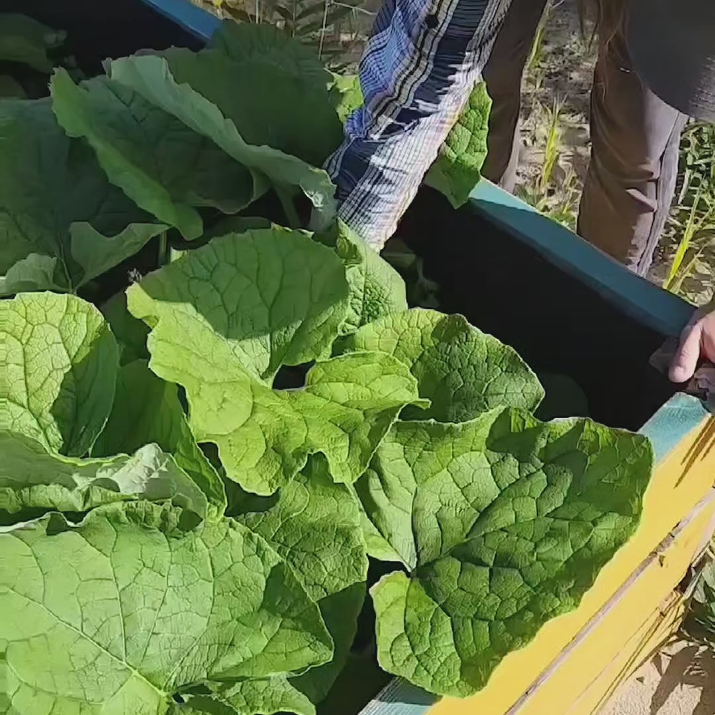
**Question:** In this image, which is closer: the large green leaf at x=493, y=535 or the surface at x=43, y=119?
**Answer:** The large green leaf at x=493, y=535

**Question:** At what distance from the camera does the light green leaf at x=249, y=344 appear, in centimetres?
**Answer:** 196 centimetres

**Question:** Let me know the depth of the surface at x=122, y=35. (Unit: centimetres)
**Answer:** 268 centimetres

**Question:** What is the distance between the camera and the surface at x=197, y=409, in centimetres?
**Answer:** 180 centimetres

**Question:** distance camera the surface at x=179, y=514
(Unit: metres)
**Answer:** 1.75 metres

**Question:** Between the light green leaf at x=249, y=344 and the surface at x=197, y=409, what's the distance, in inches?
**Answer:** 7 inches

